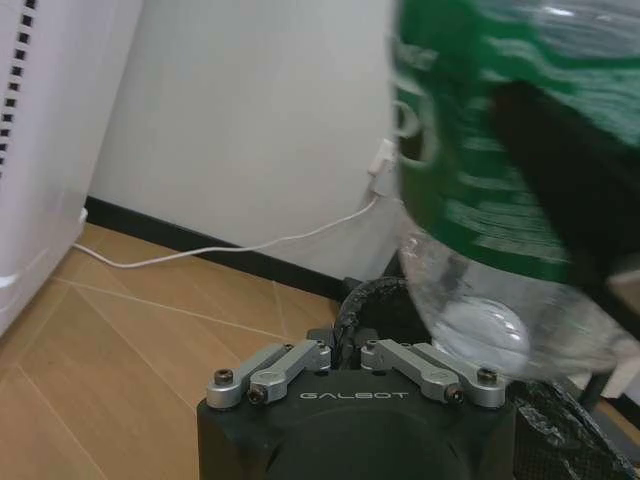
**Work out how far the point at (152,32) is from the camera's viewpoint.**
about 29.0 inches

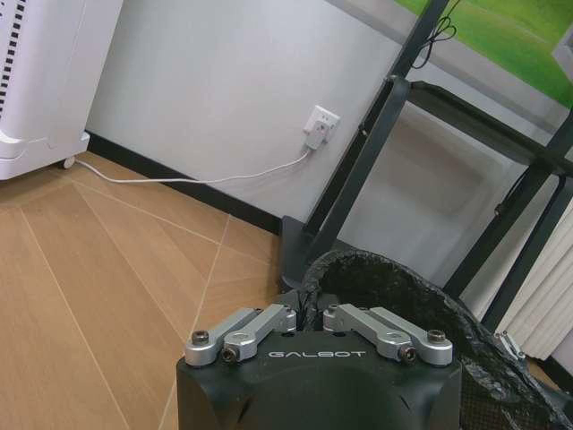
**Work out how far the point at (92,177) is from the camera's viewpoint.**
about 37.3 inches

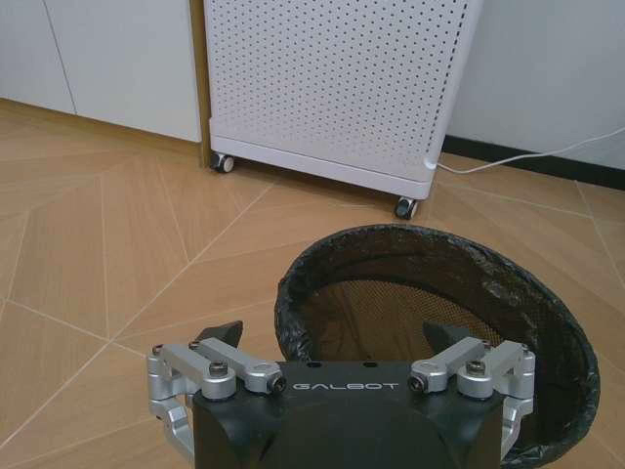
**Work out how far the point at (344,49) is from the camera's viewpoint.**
about 29.7 inches

